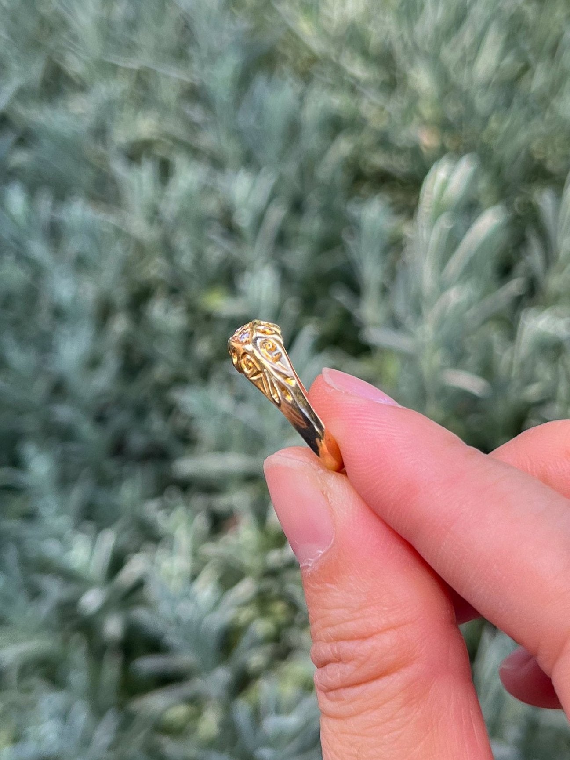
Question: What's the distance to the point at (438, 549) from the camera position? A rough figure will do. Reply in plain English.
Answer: Close to 9 centimetres.

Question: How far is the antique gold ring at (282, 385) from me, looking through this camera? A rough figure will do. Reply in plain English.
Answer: 9 centimetres.

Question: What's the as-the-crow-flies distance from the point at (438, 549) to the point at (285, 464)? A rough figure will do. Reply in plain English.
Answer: Close to 2 centimetres.

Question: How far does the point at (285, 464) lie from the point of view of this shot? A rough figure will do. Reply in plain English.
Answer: 10 centimetres.

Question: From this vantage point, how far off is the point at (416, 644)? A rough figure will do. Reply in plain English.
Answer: Depth: 9 centimetres.

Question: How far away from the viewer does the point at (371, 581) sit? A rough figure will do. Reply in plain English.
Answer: Around 9 centimetres.

